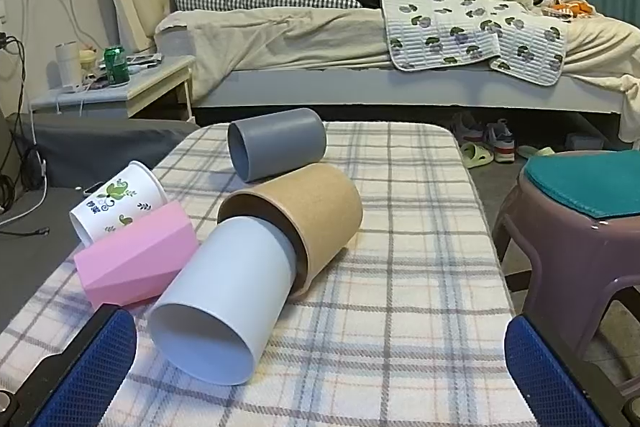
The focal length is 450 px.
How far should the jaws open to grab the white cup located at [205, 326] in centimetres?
6 cm
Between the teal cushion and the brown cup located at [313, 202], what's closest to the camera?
the brown cup
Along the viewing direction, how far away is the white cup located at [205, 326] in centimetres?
27 cm
